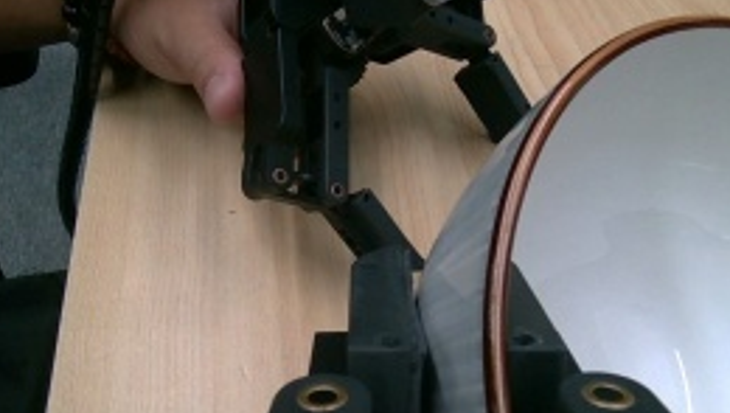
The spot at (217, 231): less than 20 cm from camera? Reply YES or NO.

NO

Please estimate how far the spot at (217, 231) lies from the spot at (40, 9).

About 13.2 cm

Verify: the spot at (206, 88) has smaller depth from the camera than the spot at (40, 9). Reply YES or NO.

YES

